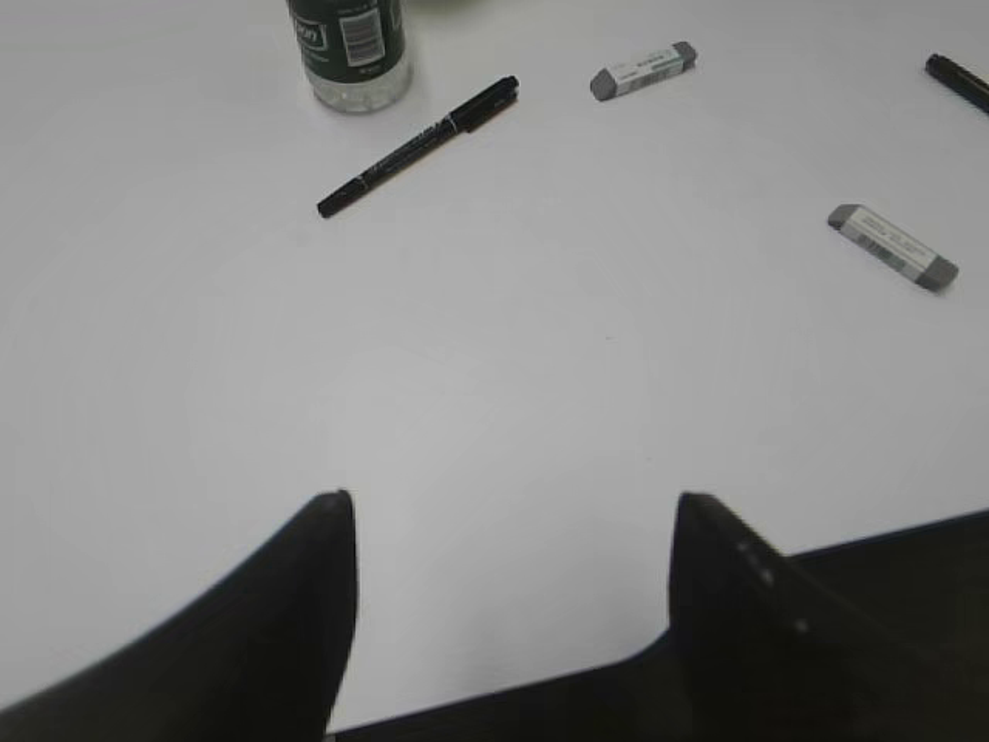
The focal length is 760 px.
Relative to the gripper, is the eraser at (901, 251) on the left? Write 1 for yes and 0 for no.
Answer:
0
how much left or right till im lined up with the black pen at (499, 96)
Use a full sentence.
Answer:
Taken left-right from the claw, the black pen at (499, 96) is located 0.1 in to the left.
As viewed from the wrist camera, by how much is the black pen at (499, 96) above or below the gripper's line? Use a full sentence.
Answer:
In the gripper's own frame, the black pen at (499, 96)'s up/down displacement from the approach line is 1.9 in up.
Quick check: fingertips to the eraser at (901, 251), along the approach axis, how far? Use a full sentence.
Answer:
In the gripper's forward direction, the gap from the tips to the eraser at (901, 251) measures 11.1 in.
